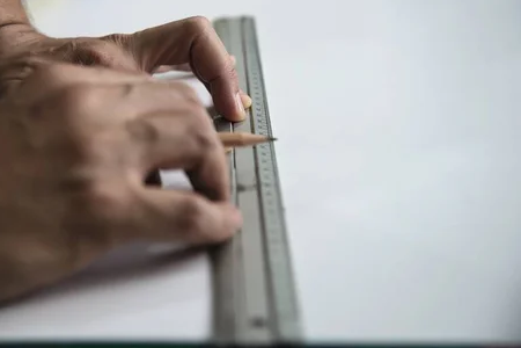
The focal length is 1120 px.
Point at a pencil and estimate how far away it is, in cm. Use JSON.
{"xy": [242, 139], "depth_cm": 70.8}
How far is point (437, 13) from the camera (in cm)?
93.7
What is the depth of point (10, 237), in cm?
59.6
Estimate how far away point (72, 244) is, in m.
0.603
